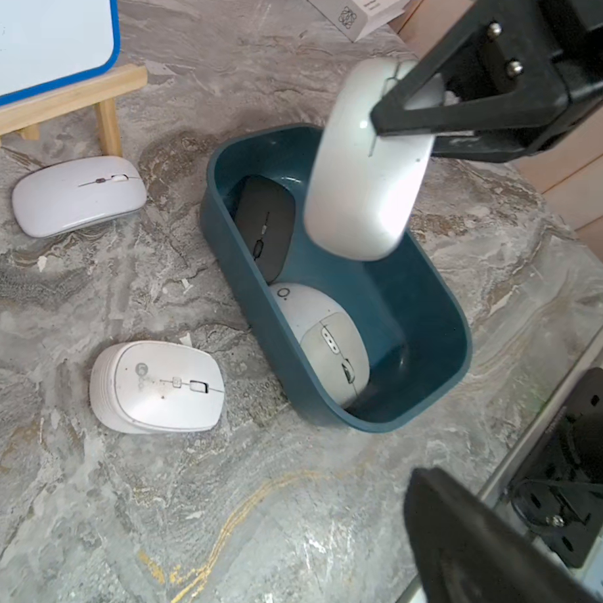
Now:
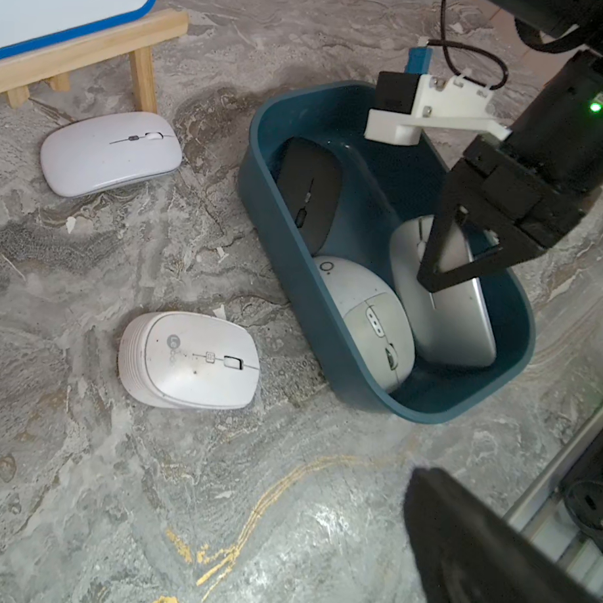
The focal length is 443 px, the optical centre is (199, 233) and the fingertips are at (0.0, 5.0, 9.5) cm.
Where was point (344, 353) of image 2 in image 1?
[300, 372]
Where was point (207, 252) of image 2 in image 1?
[173, 284]
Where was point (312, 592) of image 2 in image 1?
out of view
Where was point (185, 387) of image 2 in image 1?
[154, 412]
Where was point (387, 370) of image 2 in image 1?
[344, 384]
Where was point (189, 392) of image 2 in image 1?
[158, 417]
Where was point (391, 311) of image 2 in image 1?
[344, 329]
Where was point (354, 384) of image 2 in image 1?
[312, 401]
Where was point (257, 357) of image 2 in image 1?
[222, 380]
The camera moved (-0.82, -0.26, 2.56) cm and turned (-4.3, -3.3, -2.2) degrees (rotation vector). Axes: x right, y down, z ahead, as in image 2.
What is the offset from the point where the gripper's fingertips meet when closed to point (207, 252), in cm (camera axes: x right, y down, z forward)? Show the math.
Same point in image 1: (173, 284)
Lens distortion: small
Corrected for the turn = (173, 284) rotated by (4.3, 3.3, 2.2) degrees = (197, 250)
Disparity in x = 197 - 207 = -10 px
Pixels from centre = 197 - 199 = -2 px
Depth = (focal length · move right - pixels from centre · move ahead) / disparity = (443 · (-0.82) - (-2) · 2.56) / (-10) = (-363.26 - (-5.12)) / (-10) = -358.14 / (-10) = 35.8 cm
Right of the camera = (x - centre x) · depth / focal length = (207 - 199) · 35.8 / 443 = 0.6 cm
Down from the camera = (y - centre y) · depth / focal length = (252 - 233) · 35.8 / 443 = 1.5 cm
From the fingertips = (right, down, depth) - fingertips = (0.6, 1.5, 35.8) - (0.0, 5.0, 9.5) = (0.6, -3.5, 26.3) cm
Between the fingers? no
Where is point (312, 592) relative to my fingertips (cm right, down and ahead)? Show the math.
Same point in image 1: out of view, so can't triangulate
Depth ≈ 27.6 cm
Right of the camera ≈ 7.1 cm
Down from the camera ≈ 20.9 cm
From the fingertips = (right, down, depth) - fingertips = (7.1, 20.9, 27.6) - (0.0, 5.0, 9.5) = (7.1, 15.9, 18.1) cm
Between the fingers? no
